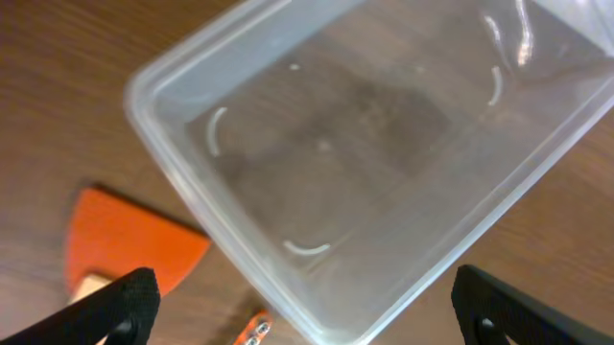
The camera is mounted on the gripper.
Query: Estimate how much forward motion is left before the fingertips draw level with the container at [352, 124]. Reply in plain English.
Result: The container is 201mm ahead.
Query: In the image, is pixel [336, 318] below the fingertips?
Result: Yes.
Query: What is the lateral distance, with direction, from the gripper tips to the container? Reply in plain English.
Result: It comes to 40mm right.
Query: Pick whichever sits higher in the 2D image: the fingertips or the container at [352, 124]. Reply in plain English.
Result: The container at [352, 124] is higher in the 2D image.
